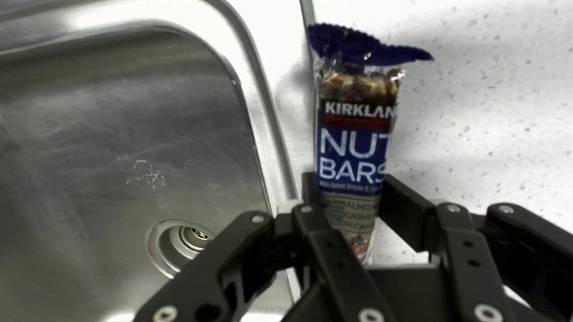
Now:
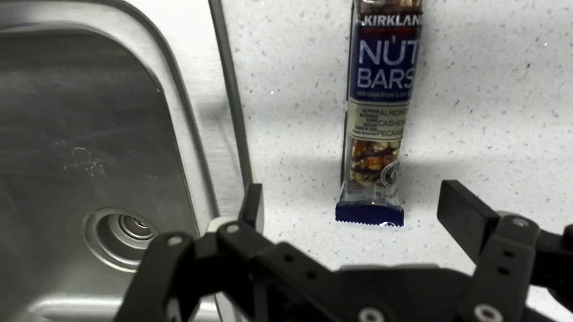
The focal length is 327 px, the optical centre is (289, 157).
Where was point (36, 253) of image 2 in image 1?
[103, 270]
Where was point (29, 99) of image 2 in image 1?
[92, 116]
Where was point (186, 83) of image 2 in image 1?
[267, 70]
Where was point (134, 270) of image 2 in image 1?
hidden
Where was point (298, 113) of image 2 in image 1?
hidden
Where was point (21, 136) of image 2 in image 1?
[86, 153]
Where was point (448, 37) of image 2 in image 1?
out of view
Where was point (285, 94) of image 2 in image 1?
hidden
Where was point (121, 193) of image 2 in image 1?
[182, 204]
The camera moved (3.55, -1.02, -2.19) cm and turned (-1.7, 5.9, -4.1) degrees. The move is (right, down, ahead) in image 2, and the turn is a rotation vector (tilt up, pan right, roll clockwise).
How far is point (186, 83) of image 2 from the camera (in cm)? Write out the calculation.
In image 1: (267, 70)
Lens distortion: small
With the camera's turn undone = (267, 70) rotated by (1.7, -5.9, 4.1) degrees = (239, 56)
Disparity in x = 239 - 186 = 53 px
Pixels from centre = 239 - 289 = -50 px
Depth = (focal length * move right - pixels from centre * move ahead) / disparity = (327 * 3.55 - (-50) * (-2.19)) / 53 = (1160.85 - 109.5) / 53 = 1051.35 / 53 = 19.8 cm
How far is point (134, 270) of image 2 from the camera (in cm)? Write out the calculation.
In image 1: hidden, so can't triangulate
Depth by eye ~ 48.1 cm
